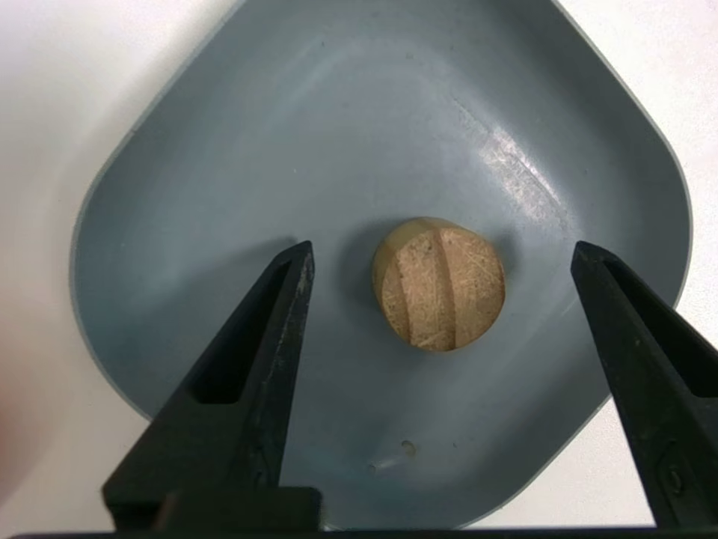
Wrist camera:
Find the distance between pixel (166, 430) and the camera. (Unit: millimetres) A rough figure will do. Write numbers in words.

Seventy-two millimetres.

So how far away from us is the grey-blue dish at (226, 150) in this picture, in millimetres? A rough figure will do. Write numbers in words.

One hundred twenty-four millimetres.

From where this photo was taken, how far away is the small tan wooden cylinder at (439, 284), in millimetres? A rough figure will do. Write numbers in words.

One hundred ten millimetres.

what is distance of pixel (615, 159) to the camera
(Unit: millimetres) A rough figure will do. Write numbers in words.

One hundred twenty-seven millimetres.

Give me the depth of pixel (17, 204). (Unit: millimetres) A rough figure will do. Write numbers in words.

One hundred twenty-nine millimetres.

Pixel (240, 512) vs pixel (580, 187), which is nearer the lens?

Pixel (240, 512).

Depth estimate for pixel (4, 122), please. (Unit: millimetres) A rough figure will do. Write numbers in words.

One hundred twenty-five millimetres.

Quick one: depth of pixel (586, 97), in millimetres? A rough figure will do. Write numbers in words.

One hundred twenty millimetres.

